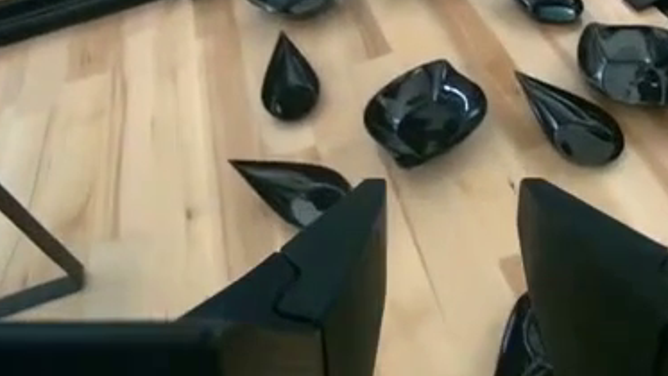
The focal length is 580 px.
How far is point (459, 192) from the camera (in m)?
0.402
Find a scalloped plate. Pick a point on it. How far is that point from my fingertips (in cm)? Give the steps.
Where the fingertips would meet: at (456, 209), depth ≈ 11.0 cm
Scalloped plate: at (427, 115), depth ≈ 41.9 cm
Forward = object depth - fingertip depth = 41.9 - 11.0 = 30.9 cm
Right of the fingertips ≈ 0.7 cm
Down from the fingertips ≈ -1.4 cm
Straight-line distance = sqrt(forward^2 + right^2 + down^2) = sqrt(30.9^2 + 0.7^2 + (-1.4)^2) = 30.9 cm
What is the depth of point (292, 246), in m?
0.077
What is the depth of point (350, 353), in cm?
7.2
